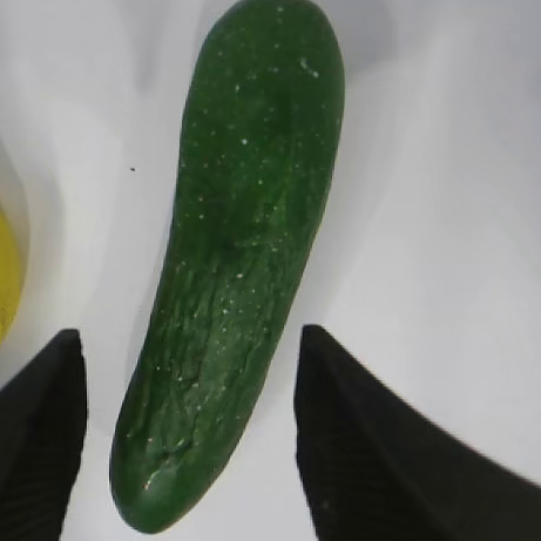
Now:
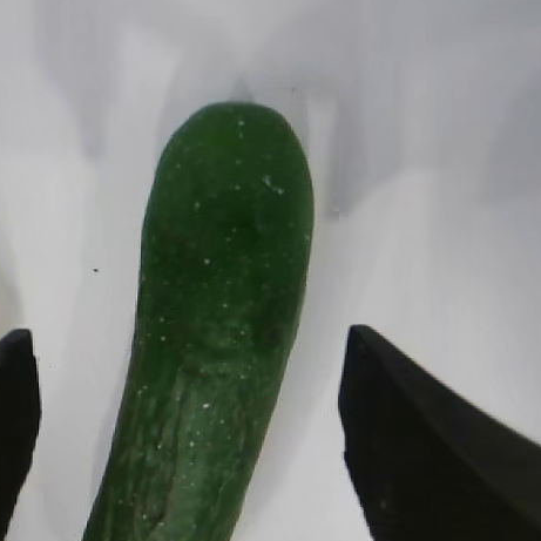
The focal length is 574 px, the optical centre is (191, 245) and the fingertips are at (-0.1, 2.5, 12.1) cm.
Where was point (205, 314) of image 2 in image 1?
[240, 192]
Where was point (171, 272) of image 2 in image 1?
[211, 154]
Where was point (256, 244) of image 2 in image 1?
[291, 124]
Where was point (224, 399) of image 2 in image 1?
[256, 270]
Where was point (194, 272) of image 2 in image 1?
[232, 152]
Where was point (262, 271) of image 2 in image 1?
[295, 150]
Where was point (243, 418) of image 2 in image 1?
[272, 289]
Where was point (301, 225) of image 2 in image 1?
[332, 109]
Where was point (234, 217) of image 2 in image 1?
[271, 98]
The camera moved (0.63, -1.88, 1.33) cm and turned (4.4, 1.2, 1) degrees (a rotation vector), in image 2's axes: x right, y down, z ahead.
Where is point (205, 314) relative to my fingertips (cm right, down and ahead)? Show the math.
Same point in image 1: (240, 192)
Lens distortion: small
Corrected for the turn = (240, 192) rotated by (-4.4, -1.2, -1) degrees = (227, 236)
Parallax in y = 236 - 314 = -78 px
Pixels from centre = 236 - 245 = -9 px
Depth = (focal length * move down - pixels from centre * move ahead) / parallax = (574 * (-1.88) - (-9) * 1.33) / (-78) = (-1079.12 - (-11.97)) / (-78) = -1067.15 / (-78) = 13.7 cm
Right of the camera = (x - centre x) * depth / focal length = (205 - 191) * 13.7 / 574 = 0.3 cm
Down from the camera = (y - centre y) * depth / focal length = (314 - 245) * 13.7 / 574 = 1.6 cm
Offset = (right, down, depth) - fingertips = (0.3, 1.6, 13.7) - (-0.1, 2.5, 12.1) = (0.4, -0.9, 1.6) cm
Between the fingers? no
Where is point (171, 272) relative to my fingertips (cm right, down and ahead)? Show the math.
Same point in image 1: (211, 154)
Lens distortion: small
Corrected for the turn = (211, 154) rotated by (-4.4, -1.2, -1) degrees = (198, 199)
Parallax in y = 199 - 272 = -73 px
Pixels from centre = 199 - 245 = -46 px
Depth = (focal length * move down - pixels from centre * move ahead) / parallax = (574 * (-1.88) - (-46) * 1.33) / (-73) = (-1079.12 - (-61.18)) / (-73) = -1017.94 / (-73) = 13.9 cm
Right of the camera = (x - centre x) * depth / focal length = (171 - 191) * 13.9 / 574 = -0.5 cm
Down from the camera = (y - centre y) * depth / focal length = (272 - 245) * 13.9 / 574 = 0.7 cm
Offset = (right, down, depth) - fingertips = (-0.5, 0.7, 13.9) - (-0.1, 2.5, 12.1) = (-0.4, -1.8, 1.8) cm
Between the fingers? no
